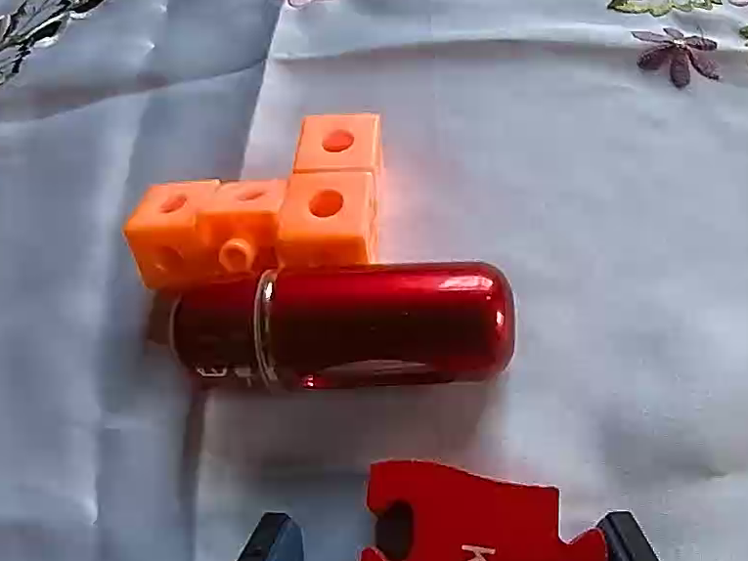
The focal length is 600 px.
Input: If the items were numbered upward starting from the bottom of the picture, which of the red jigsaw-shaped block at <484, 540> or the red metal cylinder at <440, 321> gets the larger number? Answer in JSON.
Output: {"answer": "the red metal cylinder"}
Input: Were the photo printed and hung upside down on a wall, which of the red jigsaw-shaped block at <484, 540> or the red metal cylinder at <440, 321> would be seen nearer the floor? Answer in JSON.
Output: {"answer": "the red metal cylinder"}
